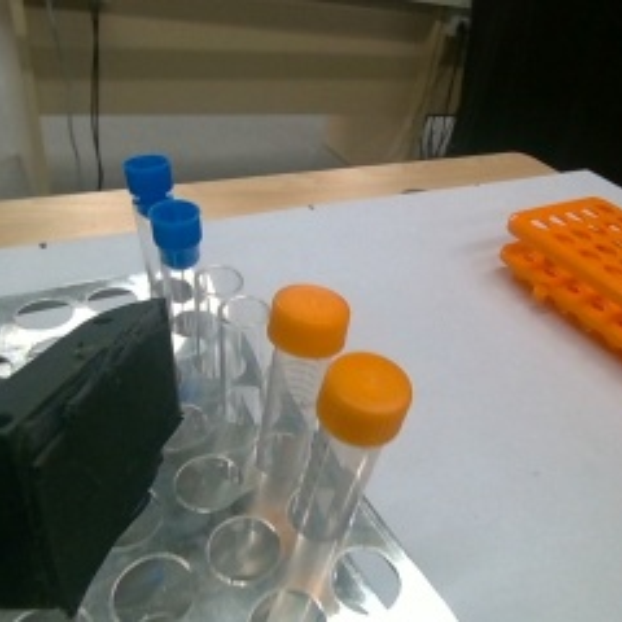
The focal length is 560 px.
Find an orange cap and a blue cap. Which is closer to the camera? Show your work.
Orange cap: pixel (364, 403), depth ≈ 12.4 cm
Blue cap: pixel (172, 213), depth ≈ 18.1 cm
Compare the depths: 12.4 < 18.1
Answer: orange cap
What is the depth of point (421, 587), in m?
0.15
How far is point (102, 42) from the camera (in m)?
1.34
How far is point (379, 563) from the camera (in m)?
0.15
